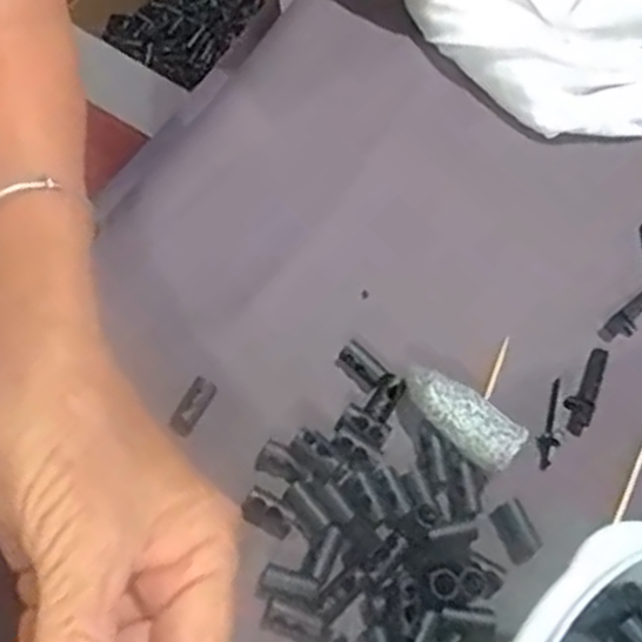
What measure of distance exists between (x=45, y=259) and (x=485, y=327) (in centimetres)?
17.5

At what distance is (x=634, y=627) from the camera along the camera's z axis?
11.03 inches

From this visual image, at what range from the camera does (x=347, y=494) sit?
30.2cm

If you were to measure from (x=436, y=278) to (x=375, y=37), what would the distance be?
0.134 m

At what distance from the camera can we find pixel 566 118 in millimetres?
389

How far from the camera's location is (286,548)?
0.975ft

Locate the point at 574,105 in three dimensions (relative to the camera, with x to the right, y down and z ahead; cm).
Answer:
(11.6, -10.2, 39.1)

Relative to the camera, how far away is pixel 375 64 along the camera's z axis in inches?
15.56

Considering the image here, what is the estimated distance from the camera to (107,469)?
23.3 centimetres

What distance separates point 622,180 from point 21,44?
266mm

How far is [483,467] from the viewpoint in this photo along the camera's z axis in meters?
0.307

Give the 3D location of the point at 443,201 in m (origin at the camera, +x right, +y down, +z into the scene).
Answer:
(0.051, -0.053, 0.361)

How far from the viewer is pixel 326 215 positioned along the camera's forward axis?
355 millimetres

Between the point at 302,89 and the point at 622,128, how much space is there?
15.0 centimetres

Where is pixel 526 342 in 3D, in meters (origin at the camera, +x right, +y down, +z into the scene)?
(0.080, 0.007, 0.343)

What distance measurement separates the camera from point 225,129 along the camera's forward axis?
362 mm
